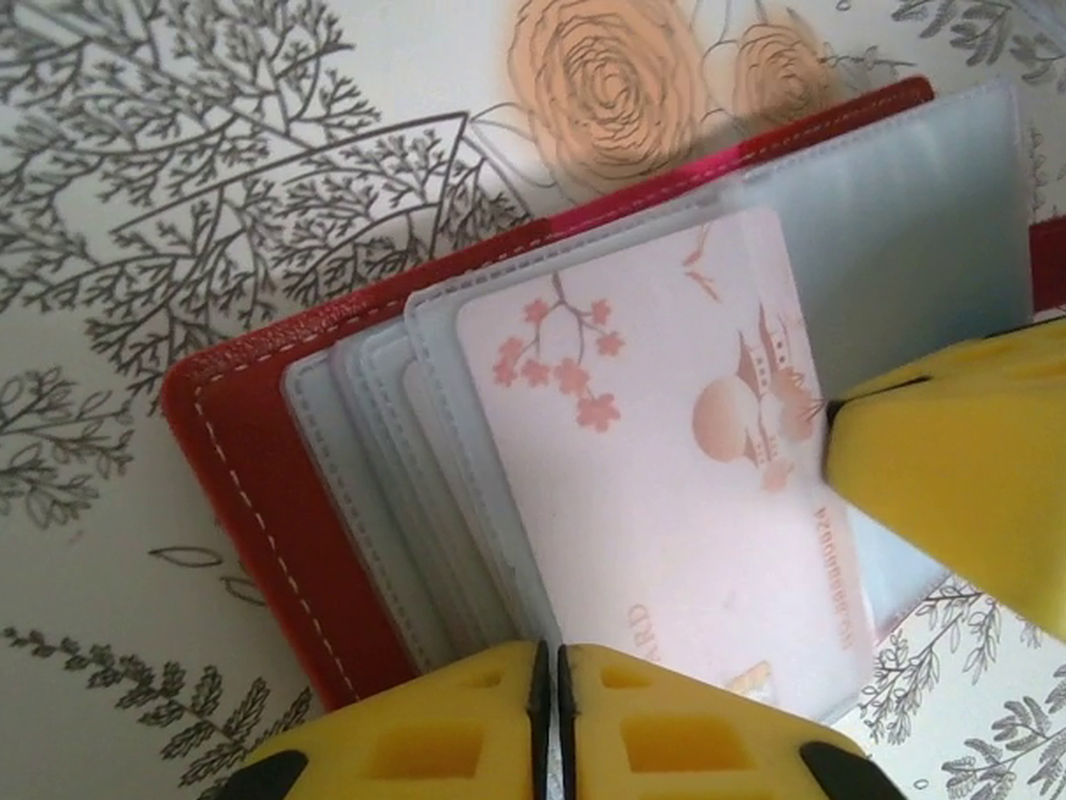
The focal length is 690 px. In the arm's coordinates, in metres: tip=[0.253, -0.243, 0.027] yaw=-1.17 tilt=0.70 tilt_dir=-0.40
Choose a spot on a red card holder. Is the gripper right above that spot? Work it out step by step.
Red card holder: at (271, 458)
Going straight down, the gripper lands at: (508, 648)
Offset right in the picture ≈ -0.036 m
Offset up in the picture ≈ 0.030 m
Picture right, in the arm's axes = (cos(yaw), sin(yaw)) = (cos(-1.17), sin(-1.17)) = (0.390, -0.921)
Picture up, in the arm's axes = (-sin(yaw), cos(yaw)) = (0.921, 0.390)
Move = offset right × picture right + offset up × picture up = -0.036 × (0.390, -0.921) + 0.030 × (0.921, 0.390) = (0.014, 0.045) m
New position = tip + move = (0.253, -0.243) + (0.014, 0.045) = (0.267, -0.198) m
Distance to move = √(0.014² + 0.045²) = 0.047 m
Lined up (within 0.02 m)? 0.047 ≥ 0.02, so no
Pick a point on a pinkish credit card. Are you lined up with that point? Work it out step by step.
Pinkish credit card: at (658, 440)
Going straight down, the gripper lands at: (508, 648)
Offset right in the picture ≈ 0.015 m
Offset up in the picture ≈ 0.032 m
Picture right, in the arm's axes = (cos(yaw), sin(yaw)) = (cos(-1.17), sin(-1.17)) = (0.390, -0.921)
Picture up, in the arm's axes = (-sin(yaw), cos(yaw)) = (0.921, 0.390)
Move = offset right × picture right + offset up × picture up = 0.015 × (0.390, -0.921) + 0.032 × (0.921, 0.390) = (0.035, -0.001) m
New position = tip + move = (0.253, -0.243) + (0.035, -0.001) = (0.288, -0.244) m
Distance to move = √(0.035² + (-0.001)²) = 0.035 m
Lined up (within 0.02 m)? 0.035 ≥ 0.02, so no
